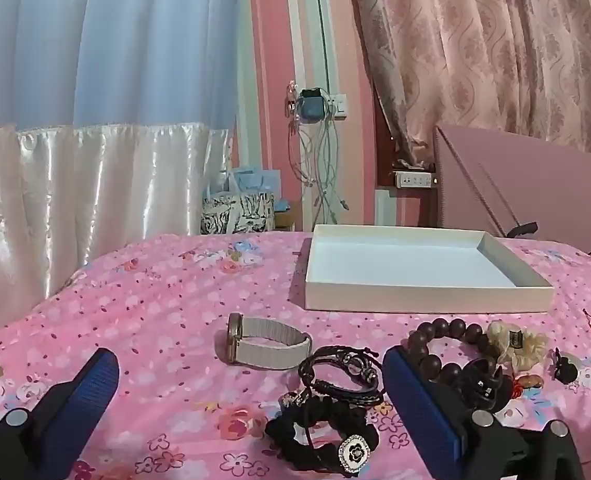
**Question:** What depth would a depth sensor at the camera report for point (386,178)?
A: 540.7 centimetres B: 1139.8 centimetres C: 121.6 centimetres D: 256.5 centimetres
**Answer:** C: 121.6 centimetres

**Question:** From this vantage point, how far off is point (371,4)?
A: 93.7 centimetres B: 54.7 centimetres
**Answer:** A: 93.7 centimetres

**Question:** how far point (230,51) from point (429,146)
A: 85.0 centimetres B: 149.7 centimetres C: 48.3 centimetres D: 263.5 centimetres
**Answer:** A: 85.0 centimetres

